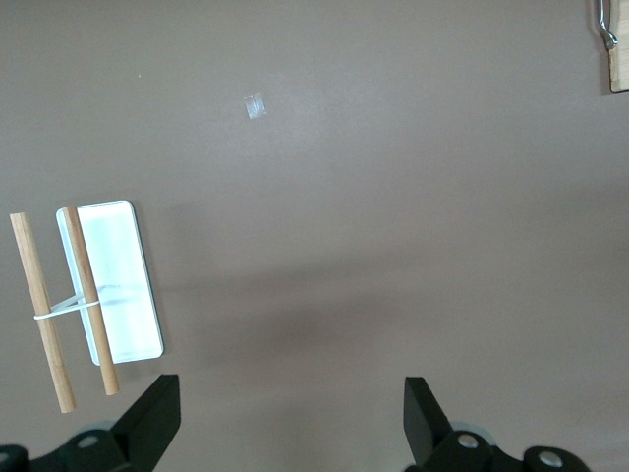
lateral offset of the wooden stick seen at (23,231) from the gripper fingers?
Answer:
left by 31.4 cm
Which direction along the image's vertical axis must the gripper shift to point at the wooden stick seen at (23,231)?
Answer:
up
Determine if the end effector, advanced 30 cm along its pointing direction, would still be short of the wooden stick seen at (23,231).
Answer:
no
